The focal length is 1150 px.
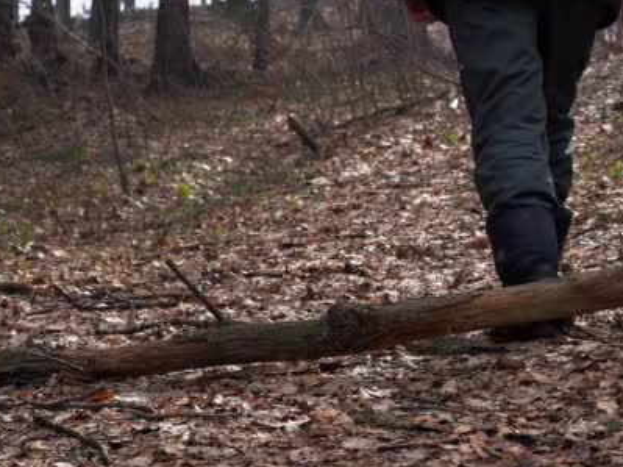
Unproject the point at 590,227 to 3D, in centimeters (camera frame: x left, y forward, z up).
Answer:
(-151, 618, 3)

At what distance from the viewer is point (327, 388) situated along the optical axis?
3.30 metres

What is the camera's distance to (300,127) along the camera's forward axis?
40.6 feet

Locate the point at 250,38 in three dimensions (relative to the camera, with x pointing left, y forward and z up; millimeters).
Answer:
(1162, 21893, 3725)

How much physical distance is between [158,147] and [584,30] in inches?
430

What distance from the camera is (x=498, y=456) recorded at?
252 cm

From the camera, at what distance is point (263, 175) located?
38.3 ft

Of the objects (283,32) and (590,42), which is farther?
(283,32)

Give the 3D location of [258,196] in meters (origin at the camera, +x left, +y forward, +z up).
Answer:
(0.47, 10.06, 0.33)

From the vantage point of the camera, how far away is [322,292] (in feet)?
17.5

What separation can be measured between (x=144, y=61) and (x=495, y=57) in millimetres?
19716

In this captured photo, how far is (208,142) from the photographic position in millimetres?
14308

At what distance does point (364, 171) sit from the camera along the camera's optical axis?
34.1 ft

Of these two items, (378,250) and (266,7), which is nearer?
(378,250)

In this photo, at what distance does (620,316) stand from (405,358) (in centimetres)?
79

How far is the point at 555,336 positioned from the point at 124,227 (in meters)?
6.67

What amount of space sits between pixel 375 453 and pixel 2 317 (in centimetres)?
302

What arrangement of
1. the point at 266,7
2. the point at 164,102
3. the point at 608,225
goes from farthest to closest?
the point at 266,7
the point at 164,102
the point at 608,225

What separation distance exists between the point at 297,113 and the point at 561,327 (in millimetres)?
11983

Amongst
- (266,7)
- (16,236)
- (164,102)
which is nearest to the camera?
(16,236)

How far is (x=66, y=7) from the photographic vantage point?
3529 cm

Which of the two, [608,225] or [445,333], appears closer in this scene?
[445,333]

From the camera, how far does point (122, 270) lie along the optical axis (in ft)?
22.8
